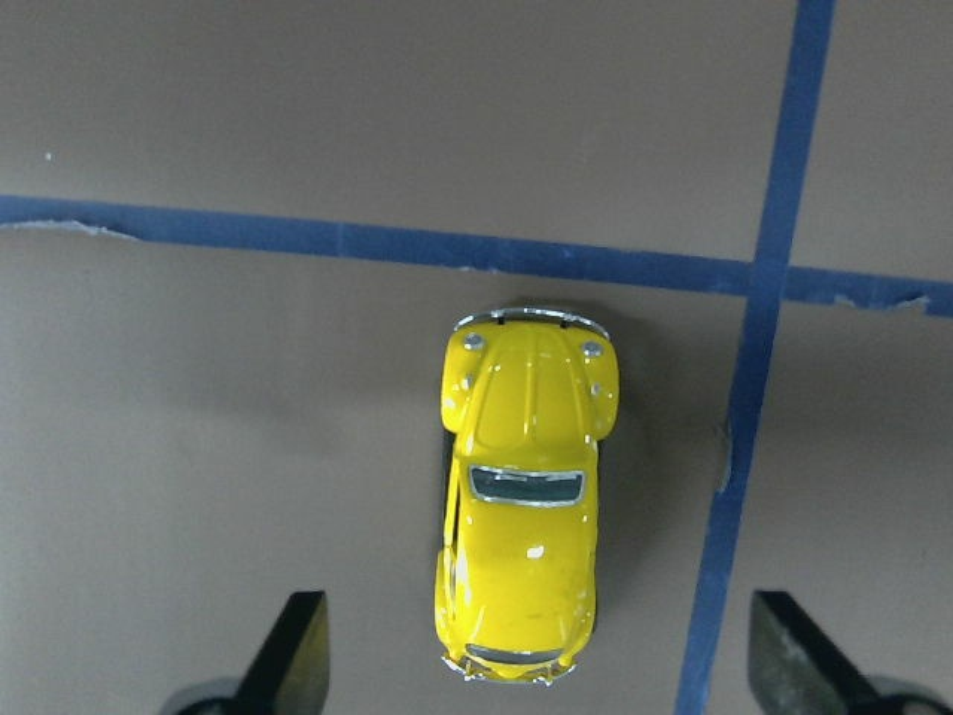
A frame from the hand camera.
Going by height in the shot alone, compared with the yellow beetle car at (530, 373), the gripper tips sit lower.
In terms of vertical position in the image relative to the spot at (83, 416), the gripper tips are further down.
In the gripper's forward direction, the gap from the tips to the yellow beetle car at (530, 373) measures 23 millimetres.
